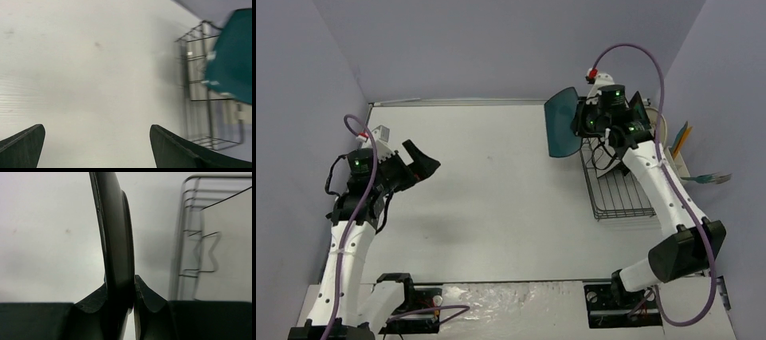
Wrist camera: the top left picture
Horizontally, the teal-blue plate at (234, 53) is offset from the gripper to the right.
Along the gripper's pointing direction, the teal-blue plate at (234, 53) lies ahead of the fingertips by 250 mm.
